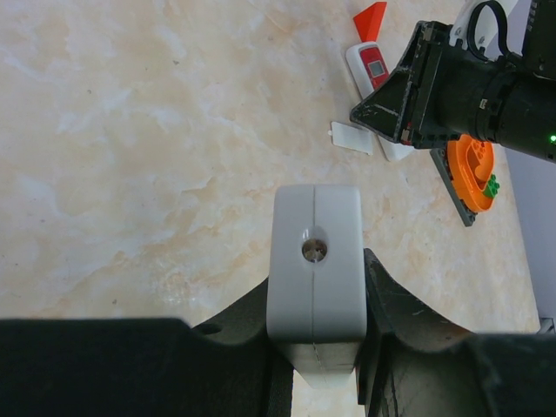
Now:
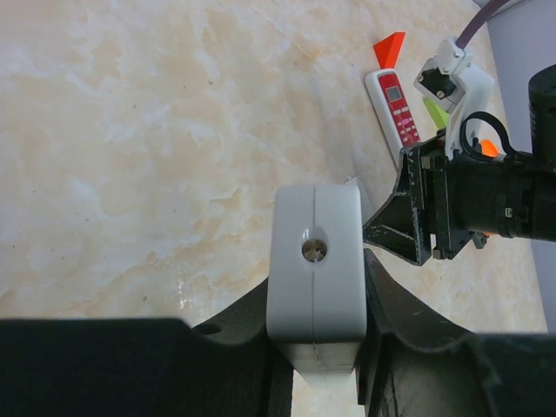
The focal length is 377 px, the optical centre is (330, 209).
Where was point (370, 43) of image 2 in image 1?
[349, 15]
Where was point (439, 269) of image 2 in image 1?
[428, 249]
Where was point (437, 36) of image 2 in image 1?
[420, 7]
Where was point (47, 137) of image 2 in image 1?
out of view
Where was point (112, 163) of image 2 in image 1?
[68, 156]
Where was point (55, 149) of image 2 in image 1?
out of view
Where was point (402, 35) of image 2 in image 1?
[383, 5]
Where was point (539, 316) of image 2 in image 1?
[528, 290]
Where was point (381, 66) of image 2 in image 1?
[362, 39]
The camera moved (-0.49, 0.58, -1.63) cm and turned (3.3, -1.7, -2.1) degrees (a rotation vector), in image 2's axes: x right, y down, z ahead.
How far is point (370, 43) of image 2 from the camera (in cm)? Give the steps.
Match in image 1: (349, 15)
Lens distortion: small
With the camera's turn undone = (349, 15) rotated by (-3.3, 1.7, 2.1) degrees = (366, 42)
Parallax in x = 366 - 370 = -4 px, too small to triangulate
Depth by eye: about 45.4 cm
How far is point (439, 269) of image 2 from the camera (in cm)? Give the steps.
Match in image 1: (428, 249)
Lens distortion: small
With the camera's turn undone = (428, 249) rotated by (-3.3, 1.7, 2.1) degrees = (439, 275)
Parallax in y = 275 - 269 = 6 px, too small to triangulate
Depth by eye: about 47.5 cm
